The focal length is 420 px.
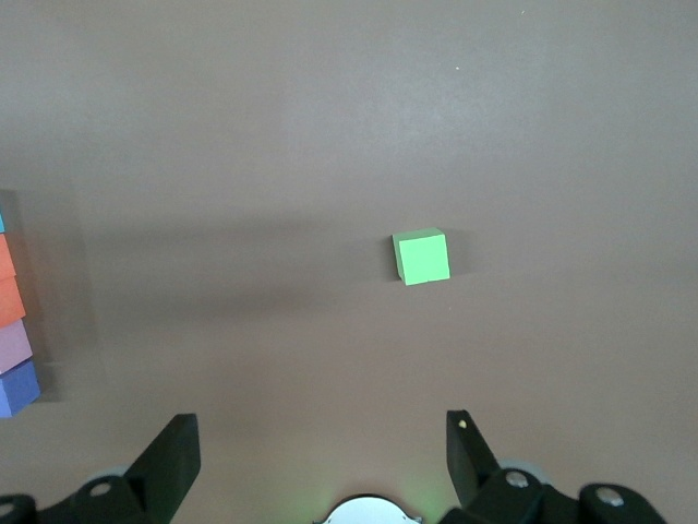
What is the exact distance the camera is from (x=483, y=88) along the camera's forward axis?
544 mm

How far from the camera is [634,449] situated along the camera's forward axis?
677 millimetres

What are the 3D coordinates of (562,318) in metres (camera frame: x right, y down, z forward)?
(0.312, 0.081, 0.622)

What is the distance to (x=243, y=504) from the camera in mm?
701

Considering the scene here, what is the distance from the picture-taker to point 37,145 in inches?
22.01

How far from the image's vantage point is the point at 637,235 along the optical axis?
592 millimetres

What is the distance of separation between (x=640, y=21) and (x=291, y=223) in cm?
51.4

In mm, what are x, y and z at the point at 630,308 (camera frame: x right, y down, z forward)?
(413, 66, 619)

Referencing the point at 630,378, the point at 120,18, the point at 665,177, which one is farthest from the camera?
the point at 630,378

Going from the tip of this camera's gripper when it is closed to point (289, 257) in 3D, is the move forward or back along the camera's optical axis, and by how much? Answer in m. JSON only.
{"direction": "forward", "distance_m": 0.434}

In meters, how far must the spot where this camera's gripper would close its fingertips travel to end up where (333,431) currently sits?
0.54

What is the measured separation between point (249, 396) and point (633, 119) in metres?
0.67

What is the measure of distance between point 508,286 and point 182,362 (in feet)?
1.64

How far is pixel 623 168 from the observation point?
56.9 centimetres

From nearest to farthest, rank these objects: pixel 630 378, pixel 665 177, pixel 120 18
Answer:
pixel 120 18 < pixel 665 177 < pixel 630 378

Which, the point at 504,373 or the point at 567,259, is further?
the point at 504,373

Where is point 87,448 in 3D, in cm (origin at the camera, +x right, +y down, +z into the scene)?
(-42.6, 29.7, 67.4)

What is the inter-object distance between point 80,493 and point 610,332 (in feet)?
2.28

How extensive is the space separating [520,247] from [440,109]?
221mm

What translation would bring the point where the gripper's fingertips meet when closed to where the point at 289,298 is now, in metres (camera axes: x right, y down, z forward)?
(-0.079, -0.009, 0.449)

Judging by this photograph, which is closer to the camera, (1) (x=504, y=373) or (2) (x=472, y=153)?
(2) (x=472, y=153)

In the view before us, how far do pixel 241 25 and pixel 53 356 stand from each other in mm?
550

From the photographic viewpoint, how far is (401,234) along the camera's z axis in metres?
0.59

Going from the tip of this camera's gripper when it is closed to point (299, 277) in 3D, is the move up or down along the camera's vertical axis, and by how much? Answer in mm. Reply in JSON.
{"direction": "up", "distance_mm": 40}

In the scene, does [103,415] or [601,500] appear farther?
[103,415]

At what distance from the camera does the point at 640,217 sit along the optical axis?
0.59m

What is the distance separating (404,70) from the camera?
0.54 metres
